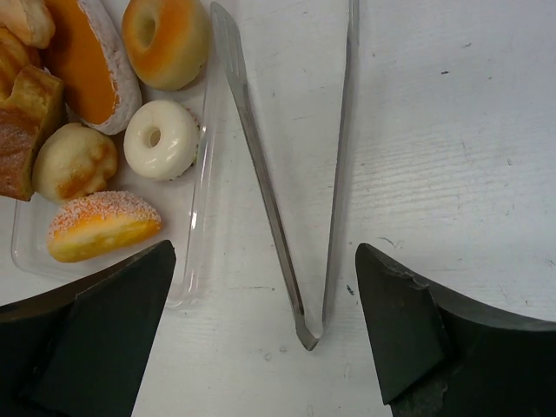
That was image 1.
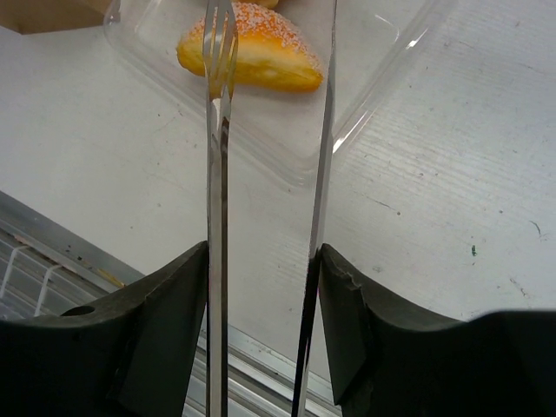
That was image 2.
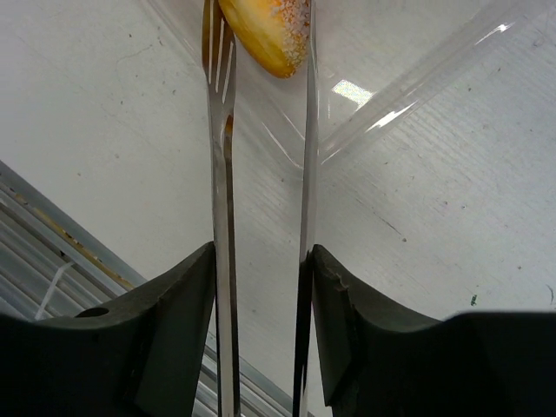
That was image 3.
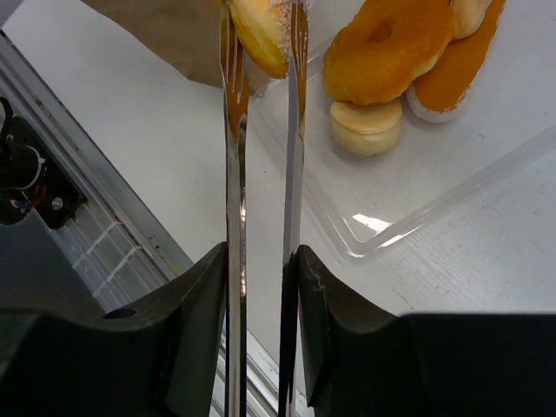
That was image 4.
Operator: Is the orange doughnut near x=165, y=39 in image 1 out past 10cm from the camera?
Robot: Yes
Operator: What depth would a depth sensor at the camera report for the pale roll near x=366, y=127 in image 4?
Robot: 33.4cm
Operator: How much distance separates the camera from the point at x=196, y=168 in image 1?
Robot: 30.6cm
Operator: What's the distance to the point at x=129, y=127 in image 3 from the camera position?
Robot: 24.5cm
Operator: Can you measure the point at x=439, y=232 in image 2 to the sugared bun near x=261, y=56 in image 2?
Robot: 18.5cm
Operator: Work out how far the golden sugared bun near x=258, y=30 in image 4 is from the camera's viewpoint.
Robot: 15.5cm
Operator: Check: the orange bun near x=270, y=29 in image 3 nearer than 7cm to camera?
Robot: No
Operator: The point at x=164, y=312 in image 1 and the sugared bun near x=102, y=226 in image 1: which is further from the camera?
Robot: The point at x=164, y=312 in image 1
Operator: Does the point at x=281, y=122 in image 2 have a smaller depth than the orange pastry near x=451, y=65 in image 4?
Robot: Yes
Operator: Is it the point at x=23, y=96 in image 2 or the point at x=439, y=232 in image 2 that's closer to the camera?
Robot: The point at x=439, y=232 in image 2
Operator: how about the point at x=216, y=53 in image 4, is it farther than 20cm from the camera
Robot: Yes
